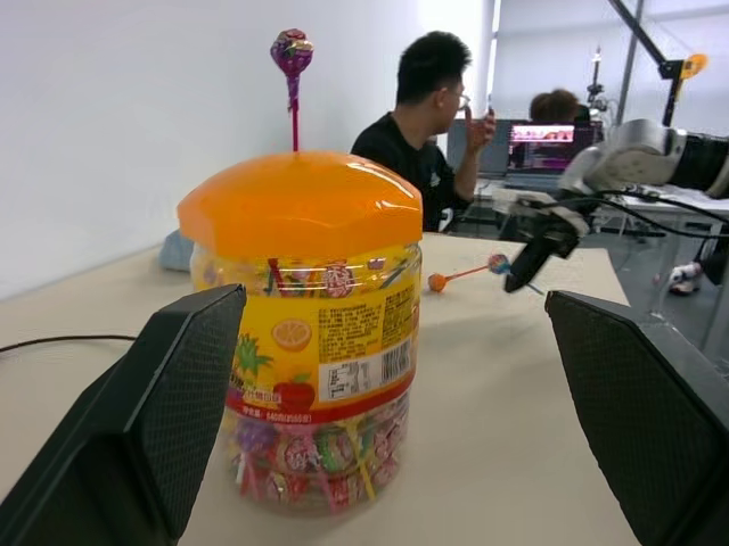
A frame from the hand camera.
(1) Estimate how far the spot at (388, 120) lies from the spot at (263, 371) in the physical scene. I need it in metres.
Solution: 0.975 m
(2) Estimate how far the spot at (256, 440) lies from the spot at (355, 201) in the physical scene. I need it in metres.
Solution: 0.150 m
(3) Estimate how far the spot at (140, 246) lies from the spot at (57, 278) in the physical scene. I need it in metres.
Solution: 0.140 m
(4) how far away is the spot at (355, 201) from the camera in this shot
I need it in metres.
Solution: 0.219 m
(5) In terms of distance from the camera, by what margin does the spot at (57, 278) exceed the spot at (326, 472) (metres)?
Solution: 0.367 m
(6) Estimate how far from the lens the spot at (256, 440) is. I need it in metres.
Solution: 0.259 m
(7) Tell me the distance from the viewpoint to the spot at (140, 246). I need it in metres.
Solution: 0.747 m
(8) what depth is the spot at (388, 120) at
I need it in metres.
Solution: 1.104 m
